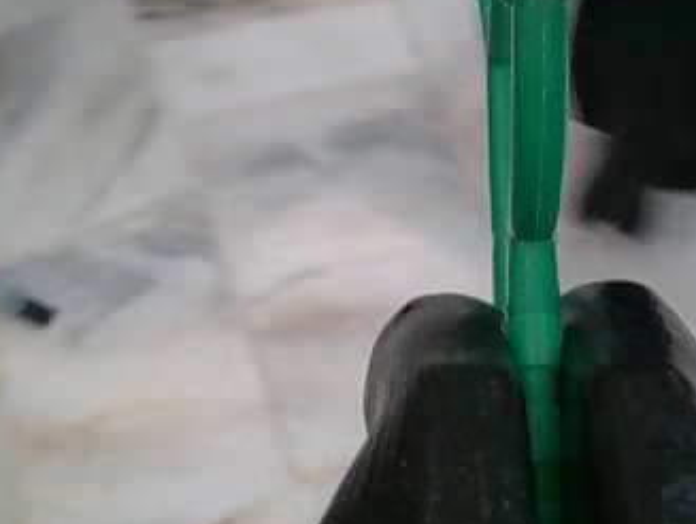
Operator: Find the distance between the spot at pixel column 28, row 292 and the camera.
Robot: 98.6 cm
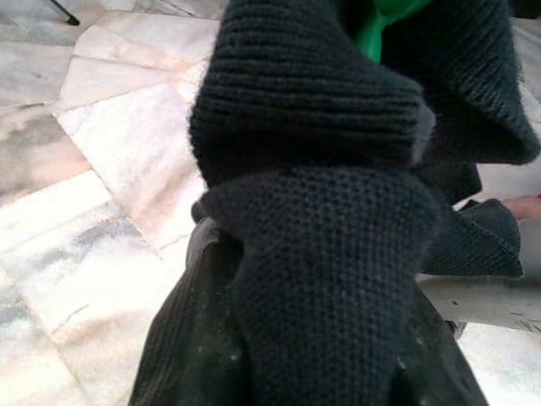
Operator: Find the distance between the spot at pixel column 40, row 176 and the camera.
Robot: 101.7 cm
